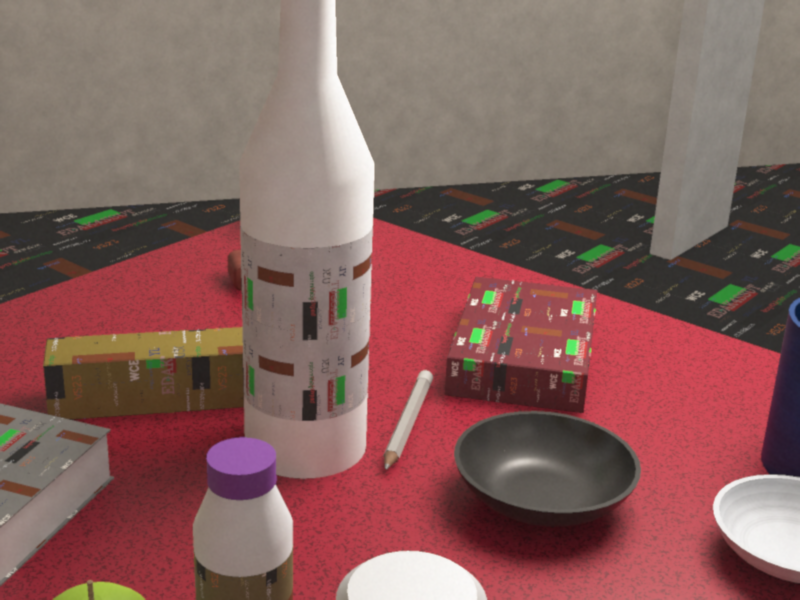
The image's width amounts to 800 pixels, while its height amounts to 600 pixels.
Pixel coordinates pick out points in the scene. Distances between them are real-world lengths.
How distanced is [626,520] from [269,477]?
0.856 ft

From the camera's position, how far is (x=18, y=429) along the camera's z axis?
68.5 cm

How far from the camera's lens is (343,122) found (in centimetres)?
64.2

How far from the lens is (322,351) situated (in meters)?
0.677

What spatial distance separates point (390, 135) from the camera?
3314 millimetres

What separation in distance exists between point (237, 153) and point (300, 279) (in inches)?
102.79

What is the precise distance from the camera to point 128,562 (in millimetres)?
631

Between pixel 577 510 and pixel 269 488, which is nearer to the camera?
pixel 269 488

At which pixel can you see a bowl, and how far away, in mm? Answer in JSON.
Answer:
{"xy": [546, 467], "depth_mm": 724}

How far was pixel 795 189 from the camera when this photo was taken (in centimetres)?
351.2

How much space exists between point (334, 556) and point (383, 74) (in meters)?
2.699

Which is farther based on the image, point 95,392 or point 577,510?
point 95,392

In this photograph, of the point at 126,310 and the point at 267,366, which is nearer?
the point at 267,366

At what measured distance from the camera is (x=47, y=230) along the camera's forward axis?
9.828ft

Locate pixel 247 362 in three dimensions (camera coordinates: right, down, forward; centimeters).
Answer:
(-9.0, 3.7, 70.0)

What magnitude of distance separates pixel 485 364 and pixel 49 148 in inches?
98.48

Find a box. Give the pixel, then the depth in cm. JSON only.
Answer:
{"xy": [523, 345], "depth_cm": 81.6}

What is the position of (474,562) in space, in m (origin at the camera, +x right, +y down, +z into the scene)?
(0.041, 0.143, 0.643)

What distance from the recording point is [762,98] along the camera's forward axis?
3612 millimetres
